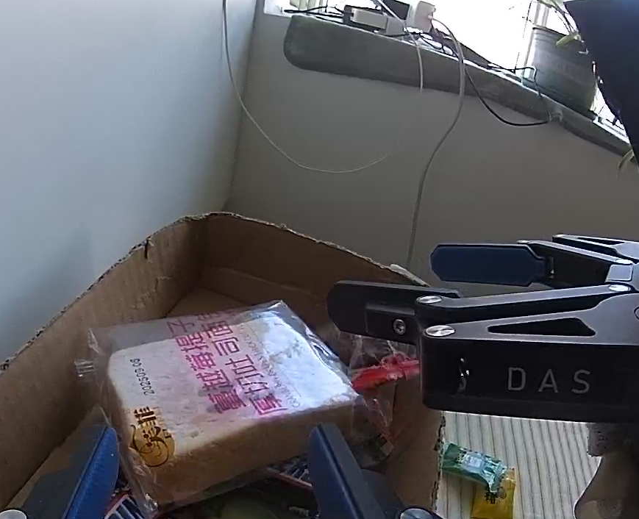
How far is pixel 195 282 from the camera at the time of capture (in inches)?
12.03

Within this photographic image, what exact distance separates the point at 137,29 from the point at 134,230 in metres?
0.17

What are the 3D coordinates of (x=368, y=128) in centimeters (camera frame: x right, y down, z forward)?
(7.7, -19.4, 65.3)

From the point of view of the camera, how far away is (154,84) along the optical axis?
0.32m

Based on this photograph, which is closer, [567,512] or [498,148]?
[567,512]

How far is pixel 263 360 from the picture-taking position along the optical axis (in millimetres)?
199

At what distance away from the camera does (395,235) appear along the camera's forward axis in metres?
0.72

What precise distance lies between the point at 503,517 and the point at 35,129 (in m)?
0.32

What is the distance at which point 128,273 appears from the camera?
226 mm

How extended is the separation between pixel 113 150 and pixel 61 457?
0.652 ft

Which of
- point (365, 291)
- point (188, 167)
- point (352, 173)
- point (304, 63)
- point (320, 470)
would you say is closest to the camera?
point (320, 470)

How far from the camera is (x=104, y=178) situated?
0.894 ft

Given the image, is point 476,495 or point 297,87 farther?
point 297,87

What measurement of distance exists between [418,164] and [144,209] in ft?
1.44

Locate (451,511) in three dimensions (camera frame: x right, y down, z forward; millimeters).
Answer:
(79, 132, 214)

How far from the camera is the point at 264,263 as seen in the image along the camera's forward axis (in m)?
0.30

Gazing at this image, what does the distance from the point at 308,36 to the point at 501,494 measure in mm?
597

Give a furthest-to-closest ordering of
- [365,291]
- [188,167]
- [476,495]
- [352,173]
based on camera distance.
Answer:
[352,173]
[188,167]
[476,495]
[365,291]

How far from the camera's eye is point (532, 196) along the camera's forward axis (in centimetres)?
66.8

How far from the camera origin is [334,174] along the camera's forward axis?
0.69 m

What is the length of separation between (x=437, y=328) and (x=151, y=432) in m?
0.11

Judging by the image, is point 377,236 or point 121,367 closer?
point 121,367

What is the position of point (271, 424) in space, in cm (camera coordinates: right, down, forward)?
(-1.8, 6.5, 17.1)
